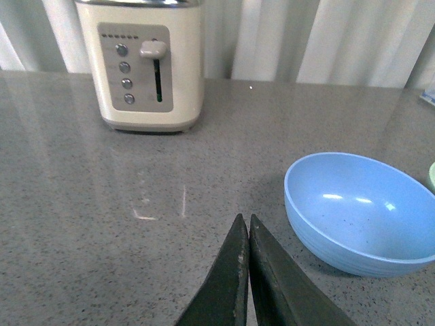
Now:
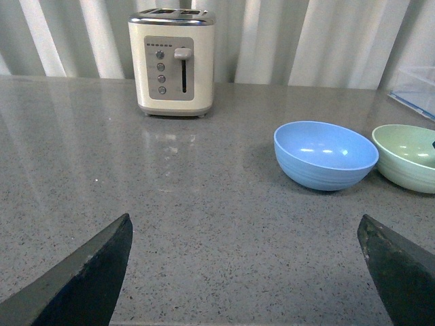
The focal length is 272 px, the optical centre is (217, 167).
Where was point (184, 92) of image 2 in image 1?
[159, 102]
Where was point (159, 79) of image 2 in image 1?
[124, 84]
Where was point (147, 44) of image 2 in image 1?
[102, 35]
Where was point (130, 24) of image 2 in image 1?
[78, 4]
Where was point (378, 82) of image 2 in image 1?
[406, 79]
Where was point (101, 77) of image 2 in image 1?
[68, 70]
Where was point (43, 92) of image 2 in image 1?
out of view
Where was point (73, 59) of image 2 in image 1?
[32, 48]
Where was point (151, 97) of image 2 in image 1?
[115, 107]
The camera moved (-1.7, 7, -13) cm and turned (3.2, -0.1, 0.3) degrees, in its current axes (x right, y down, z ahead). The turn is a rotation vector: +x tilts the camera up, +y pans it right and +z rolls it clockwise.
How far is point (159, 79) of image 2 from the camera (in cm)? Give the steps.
Same point in image 1: (124, 84)
Lens distortion: small
Without the rotation = (124, 84) rotated by (-3.2, 0.1, -0.3) degrees = (126, 101)
Parallax in x = 126 - 159 = -33 px
Pixels from centre = 126 - 217 = -91 px
Depth = (focal length × move right - pixels from centre × move ahead) / parallax = (272 × (-1.7) - (-91) × (-13)) / (-33) = (-462.4 - 1183) / (-33) = -1645.4 / (-33) = 49.9 cm
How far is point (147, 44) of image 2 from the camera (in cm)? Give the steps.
Same point in image 1: (102, 35)
Lens distortion: small
Without the rotation = (102, 35) rotated by (-3.2, 0.1, -0.3) degrees = (105, 54)
Parallax in x = 105 - 147 = -42 px
Pixels from centre = 105 - 217 = -112 px
Depth = (focal length × move right - pixels from centre × move ahead) / parallax = (272 × (-1.7) - (-112) × (-13)) / (-42) = (-462.4 - 1456) / (-42) = -1918.4 / (-42) = 45.7 cm
